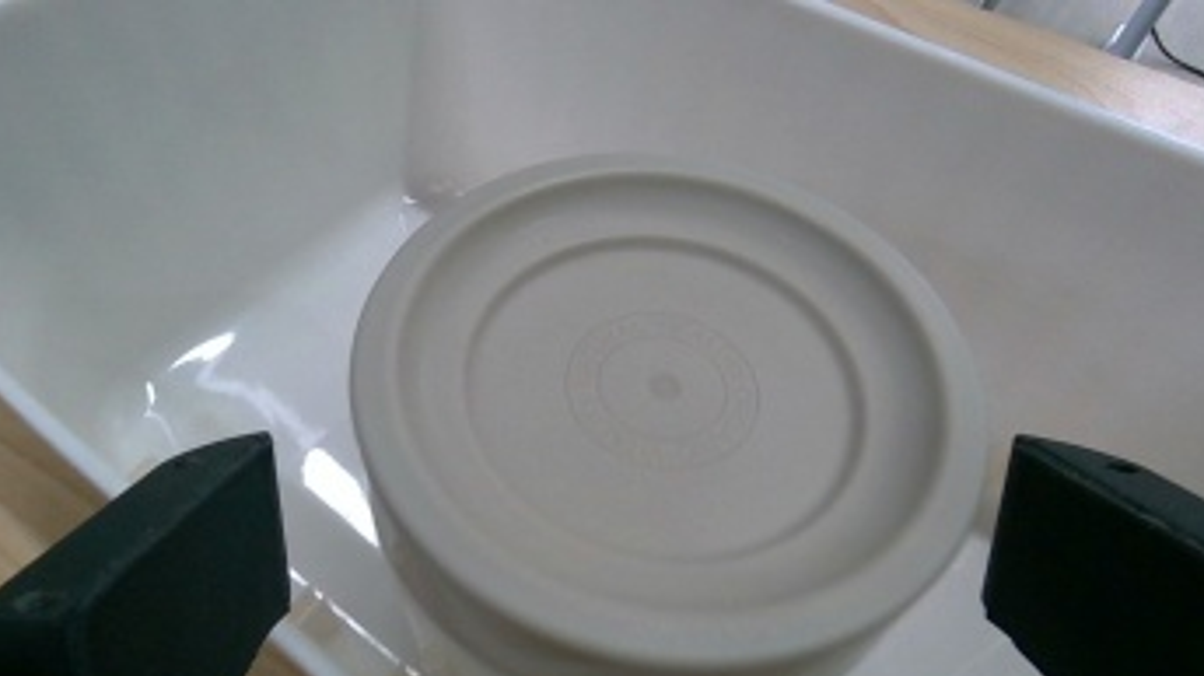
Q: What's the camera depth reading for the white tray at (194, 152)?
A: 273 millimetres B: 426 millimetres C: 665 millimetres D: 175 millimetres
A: D
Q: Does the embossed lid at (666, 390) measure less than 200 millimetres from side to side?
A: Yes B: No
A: A
